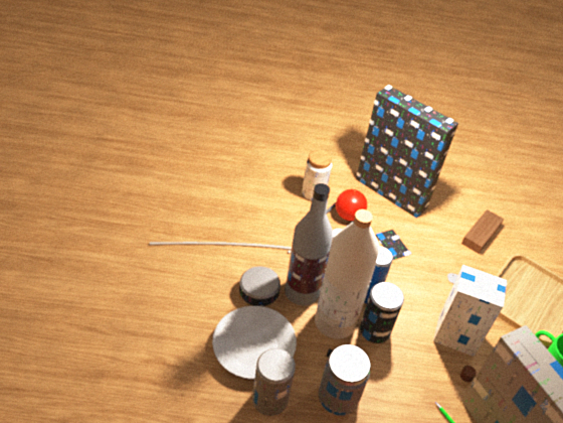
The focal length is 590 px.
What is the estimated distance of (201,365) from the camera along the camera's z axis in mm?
1125

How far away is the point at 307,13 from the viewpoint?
2184 mm

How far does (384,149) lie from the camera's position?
1417mm

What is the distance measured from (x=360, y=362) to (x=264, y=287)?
284 mm

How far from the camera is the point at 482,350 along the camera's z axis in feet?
3.935

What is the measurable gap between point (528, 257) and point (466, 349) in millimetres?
336

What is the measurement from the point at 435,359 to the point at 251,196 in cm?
58.1

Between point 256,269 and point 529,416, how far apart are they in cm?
59.0

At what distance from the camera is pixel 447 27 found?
2230 millimetres

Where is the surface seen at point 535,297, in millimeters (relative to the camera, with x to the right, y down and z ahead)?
(578, 196, 1308)

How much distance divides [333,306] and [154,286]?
382 millimetres

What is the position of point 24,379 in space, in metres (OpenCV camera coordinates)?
(-0.451, 0.294, 1.078)

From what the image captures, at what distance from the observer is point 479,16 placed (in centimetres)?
233.3

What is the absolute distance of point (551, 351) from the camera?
3.711 ft

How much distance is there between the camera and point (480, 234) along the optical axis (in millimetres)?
1403

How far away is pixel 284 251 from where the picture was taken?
134.2 centimetres

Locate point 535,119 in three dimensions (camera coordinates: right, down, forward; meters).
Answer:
(0.820, -0.297, 1.835)
